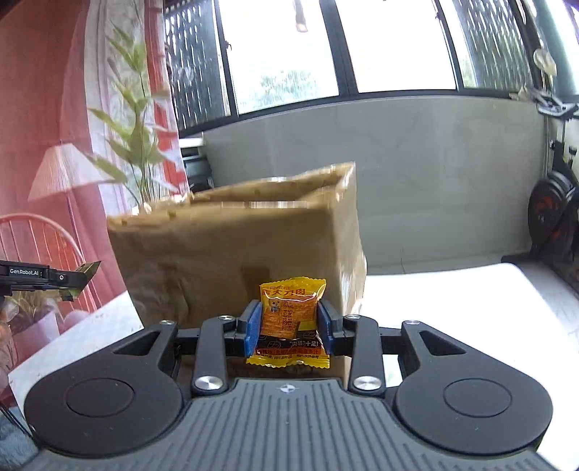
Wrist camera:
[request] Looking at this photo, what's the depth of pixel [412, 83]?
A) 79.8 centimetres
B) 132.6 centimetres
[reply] B
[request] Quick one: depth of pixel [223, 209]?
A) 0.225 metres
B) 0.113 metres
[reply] A
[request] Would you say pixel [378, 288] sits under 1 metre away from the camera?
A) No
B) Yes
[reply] B
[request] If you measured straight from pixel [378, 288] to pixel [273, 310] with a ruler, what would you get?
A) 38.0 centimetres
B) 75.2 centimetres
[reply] A
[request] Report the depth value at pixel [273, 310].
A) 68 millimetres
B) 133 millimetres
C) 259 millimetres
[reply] B
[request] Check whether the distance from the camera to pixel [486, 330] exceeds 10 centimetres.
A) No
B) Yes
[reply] B
